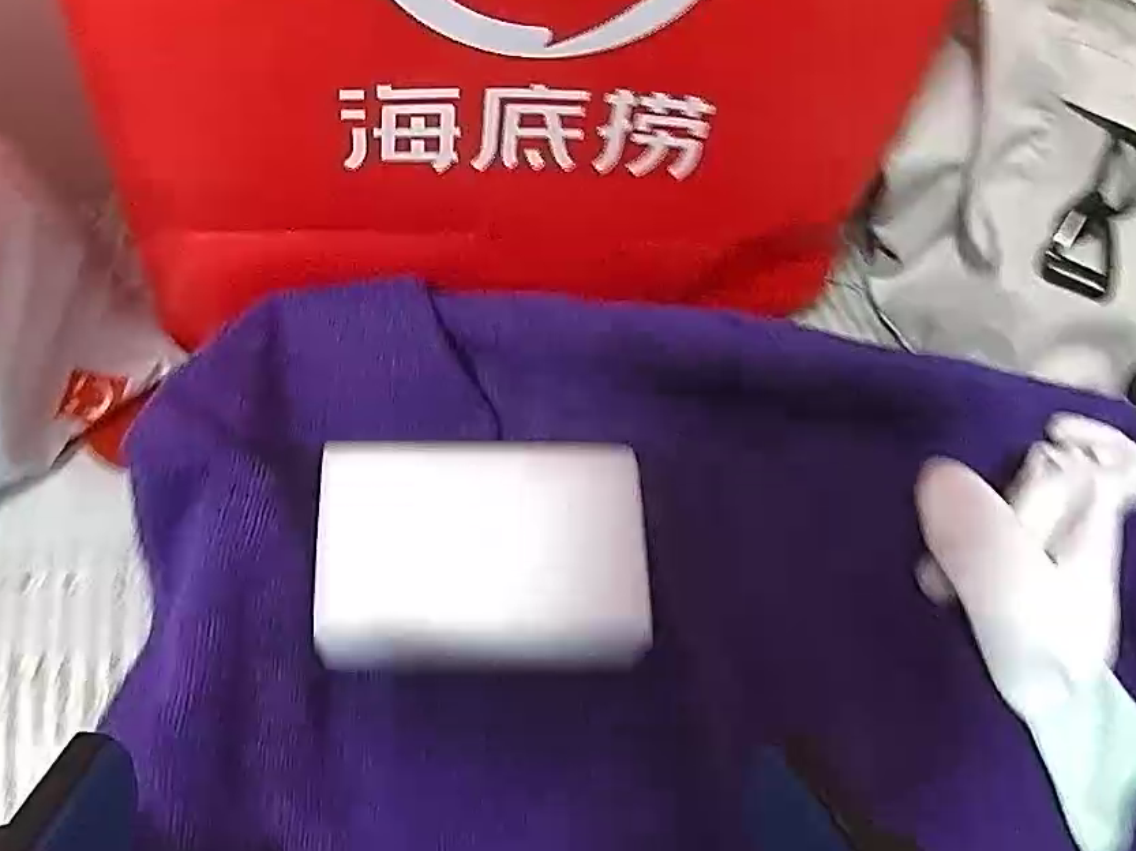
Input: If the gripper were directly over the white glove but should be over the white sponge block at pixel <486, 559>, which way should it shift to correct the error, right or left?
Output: left
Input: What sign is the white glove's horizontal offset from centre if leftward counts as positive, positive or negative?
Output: negative
